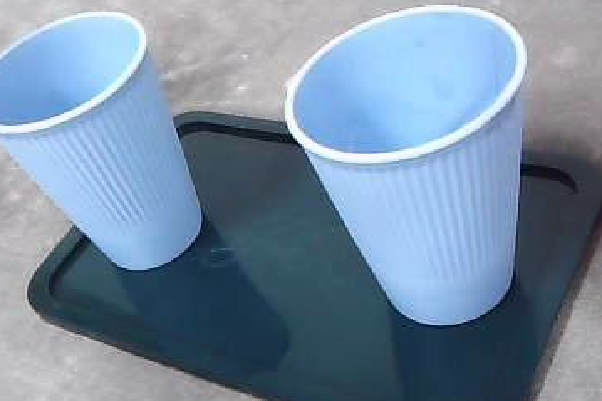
Measured across, the blue cup at (x=108, y=130) comes to 7.3cm.
Measured along its longest side, the blue cup at (x=108, y=130) is about 12.2cm.
From where the picture was taken, the blue cup at (x=108, y=130) is about 32.6cm away.
The blue cup at (x=108, y=130) and the tray at (x=272, y=309) sit about 11.1cm from each other.
